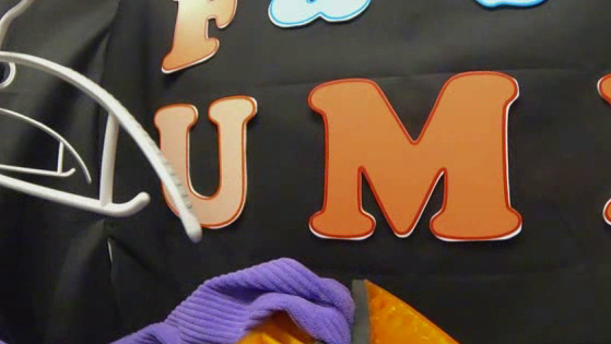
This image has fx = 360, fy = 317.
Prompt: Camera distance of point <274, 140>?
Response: 68.6 cm

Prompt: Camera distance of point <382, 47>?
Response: 61.1 cm

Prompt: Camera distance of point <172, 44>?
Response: 88.0 cm

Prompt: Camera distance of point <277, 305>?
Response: 11.4 cm

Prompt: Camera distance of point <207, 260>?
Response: 75.9 cm

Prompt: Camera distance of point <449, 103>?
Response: 54.6 cm

